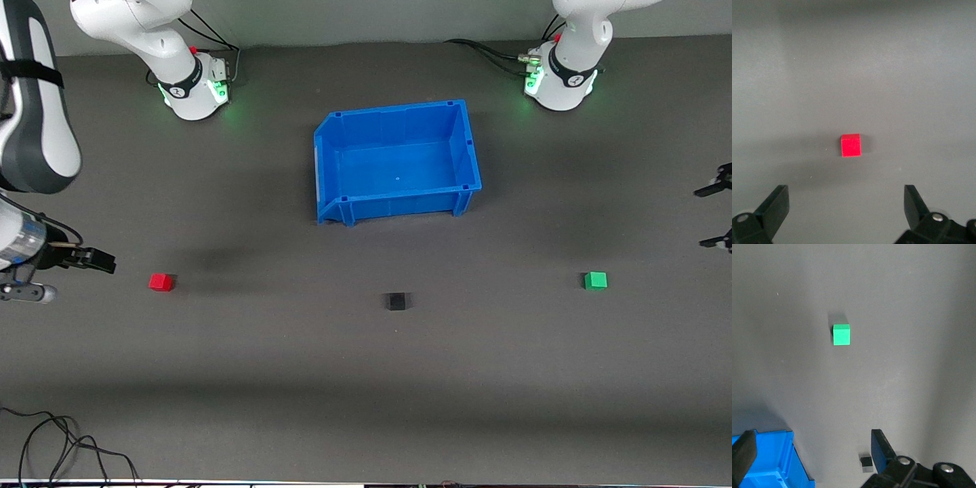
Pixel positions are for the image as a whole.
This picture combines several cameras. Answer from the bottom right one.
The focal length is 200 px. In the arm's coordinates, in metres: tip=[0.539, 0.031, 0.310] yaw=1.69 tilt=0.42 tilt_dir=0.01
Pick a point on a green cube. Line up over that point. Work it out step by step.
Green cube: at (842, 334)
Going straight down, the gripper lands at: (827, 327)
Error right in the image ≈ 0.031 m
Error up in the image ≈ -0.006 m
Image right, in the arm's axes = (cos(yaw), sin(yaw)) = (cos(1.69), sin(1.69)) = (-0.119, 0.993)
Image up, in the arm's axes = (-sin(yaw), cos(yaw)) = (-0.993, -0.119)
Move = error right * image right + error up * image up = 0.031 * (-0.119, 0.993) + (-0.006) * (-0.993, -0.119) = (0.002, 0.031) m
Goal = tip + move = (0.539, 0.031) + (0.002, 0.031) = (0.541, 0.062) m
Length of the move = sqrt(0.002^2 + 0.031^2) = 0.031 m
Already lined up (within 0.02 m)? 0.031 >= 0.02, so no
